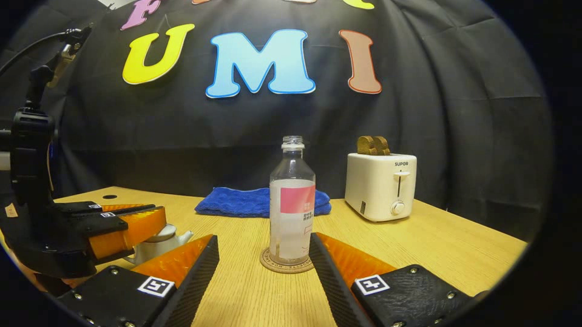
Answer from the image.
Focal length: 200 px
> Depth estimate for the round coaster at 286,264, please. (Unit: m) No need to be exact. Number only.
0.25
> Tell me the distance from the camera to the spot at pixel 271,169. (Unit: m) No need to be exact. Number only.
0.61
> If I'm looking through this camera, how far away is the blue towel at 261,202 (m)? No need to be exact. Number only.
0.51
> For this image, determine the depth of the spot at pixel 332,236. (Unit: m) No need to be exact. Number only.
0.36
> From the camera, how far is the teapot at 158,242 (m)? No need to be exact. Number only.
0.17
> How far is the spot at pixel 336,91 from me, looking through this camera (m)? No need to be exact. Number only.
0.60
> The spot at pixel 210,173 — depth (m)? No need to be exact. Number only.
0.60
